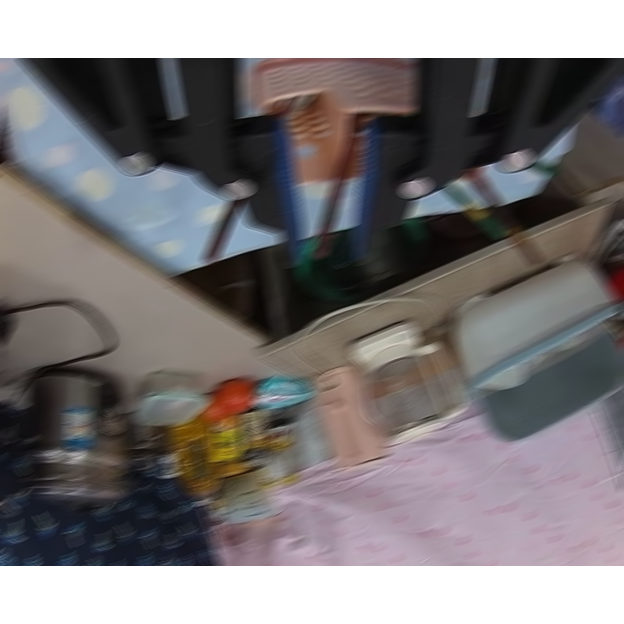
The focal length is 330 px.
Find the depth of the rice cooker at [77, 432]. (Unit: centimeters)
47.8 centimeters
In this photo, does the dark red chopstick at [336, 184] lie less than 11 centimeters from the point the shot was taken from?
no
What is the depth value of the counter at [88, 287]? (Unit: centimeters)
40.5 centimeters
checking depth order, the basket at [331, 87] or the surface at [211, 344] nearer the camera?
the basket at [331, 87]
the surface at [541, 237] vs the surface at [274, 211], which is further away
the surface at [541, 237]
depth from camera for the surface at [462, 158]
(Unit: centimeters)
6.6 centimeters
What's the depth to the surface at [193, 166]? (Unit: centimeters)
7.2 centimeters
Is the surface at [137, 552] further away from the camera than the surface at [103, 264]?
yes
